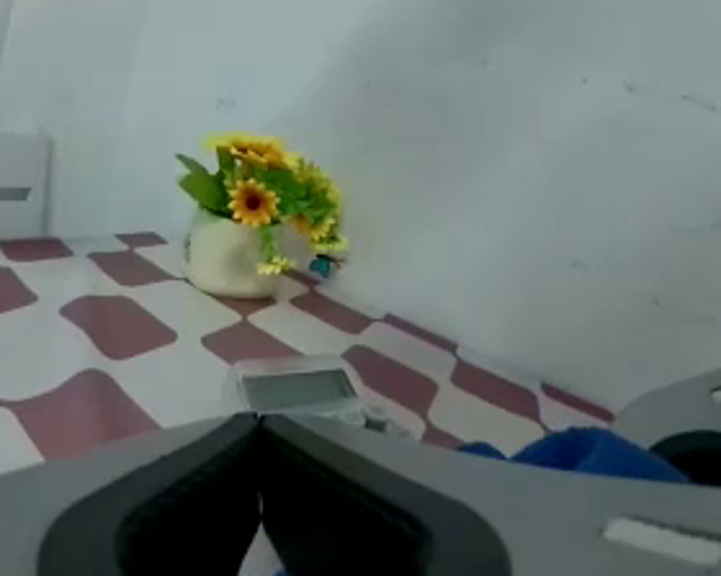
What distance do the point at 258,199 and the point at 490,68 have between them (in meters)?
0.29

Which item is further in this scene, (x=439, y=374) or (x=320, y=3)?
(x=320, y=3)

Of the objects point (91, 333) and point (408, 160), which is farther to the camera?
point (408, 160)

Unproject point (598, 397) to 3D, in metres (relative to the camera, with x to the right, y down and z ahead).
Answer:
(0.249, 0.116, 0.395)

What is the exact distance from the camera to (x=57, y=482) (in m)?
0.06

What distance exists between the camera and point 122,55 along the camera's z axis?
57.2cm

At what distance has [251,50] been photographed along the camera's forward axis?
491 millimetres

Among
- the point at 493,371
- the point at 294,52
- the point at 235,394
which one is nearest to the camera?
the point at 235,394

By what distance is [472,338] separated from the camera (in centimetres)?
44.3

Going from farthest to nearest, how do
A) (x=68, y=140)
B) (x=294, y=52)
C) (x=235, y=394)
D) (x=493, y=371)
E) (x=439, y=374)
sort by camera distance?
(x=68, y=140), (x=294, y=52), (x=493, y=371), (x=439, y=374), (x=235, y=394)

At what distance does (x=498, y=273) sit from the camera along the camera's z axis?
1.381ft

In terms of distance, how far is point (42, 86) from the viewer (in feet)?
1.55

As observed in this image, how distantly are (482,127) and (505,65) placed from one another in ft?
0.23

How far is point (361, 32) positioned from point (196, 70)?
301 mm

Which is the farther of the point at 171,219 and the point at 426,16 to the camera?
the point at 171,219

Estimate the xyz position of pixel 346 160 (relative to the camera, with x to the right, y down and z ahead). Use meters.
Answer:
(-0.014, -0.157, 0.467)

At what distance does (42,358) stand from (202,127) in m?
0.49

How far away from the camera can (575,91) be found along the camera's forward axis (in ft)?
1.16

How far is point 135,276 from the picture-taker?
32.8 cm

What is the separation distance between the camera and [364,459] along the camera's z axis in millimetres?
90

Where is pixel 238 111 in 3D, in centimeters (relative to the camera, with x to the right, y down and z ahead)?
(-17.5, -26.4, 52.0)

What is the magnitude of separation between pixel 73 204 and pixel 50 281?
0.50 metres

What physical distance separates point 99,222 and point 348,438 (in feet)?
2.68
